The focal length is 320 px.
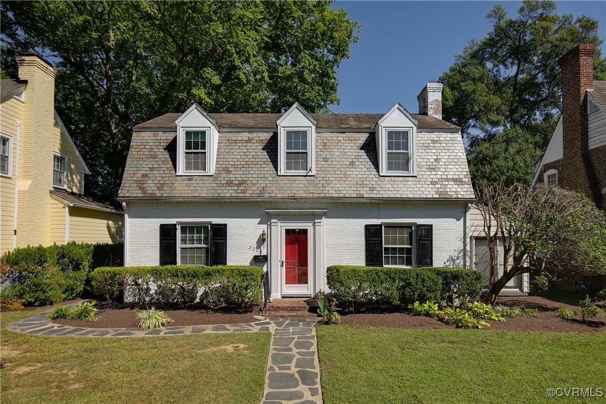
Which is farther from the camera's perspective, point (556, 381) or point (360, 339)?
point (360, 339)

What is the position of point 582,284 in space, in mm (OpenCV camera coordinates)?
(10810, 3201, 12438)

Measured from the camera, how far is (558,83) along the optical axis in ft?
87.7

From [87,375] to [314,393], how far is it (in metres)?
4.02

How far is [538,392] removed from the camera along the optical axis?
5.10 meters

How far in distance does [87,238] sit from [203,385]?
12151 mm

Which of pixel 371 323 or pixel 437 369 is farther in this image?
pixel 371 323

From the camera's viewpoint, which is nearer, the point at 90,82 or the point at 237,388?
the point at 237,388

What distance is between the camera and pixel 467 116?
26.6 metres

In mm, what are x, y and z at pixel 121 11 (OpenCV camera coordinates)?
(-8779, -9211, 15562)

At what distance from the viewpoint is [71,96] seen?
2097 centimetres

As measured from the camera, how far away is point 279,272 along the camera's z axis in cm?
1080

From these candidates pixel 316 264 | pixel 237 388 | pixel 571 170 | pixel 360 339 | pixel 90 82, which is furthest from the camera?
pixel 90 82

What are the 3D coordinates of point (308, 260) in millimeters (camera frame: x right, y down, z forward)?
(179, 1993, 10898)

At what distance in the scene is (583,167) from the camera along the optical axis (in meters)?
13.2

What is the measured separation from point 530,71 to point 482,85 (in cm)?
582

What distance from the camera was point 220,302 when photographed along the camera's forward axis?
32.4ft

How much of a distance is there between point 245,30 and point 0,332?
16.3 meters

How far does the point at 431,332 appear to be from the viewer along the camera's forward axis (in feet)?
25.7

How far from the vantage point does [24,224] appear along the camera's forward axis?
1176 centimetres

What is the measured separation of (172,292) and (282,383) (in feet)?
18.4

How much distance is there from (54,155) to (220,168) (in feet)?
29.0

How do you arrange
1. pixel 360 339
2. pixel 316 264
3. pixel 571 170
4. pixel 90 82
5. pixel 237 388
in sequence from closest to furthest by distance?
pixel 237 388 → pixel 360 339 → pixel 316 264 → pixel 571 170 → pixel 90 82
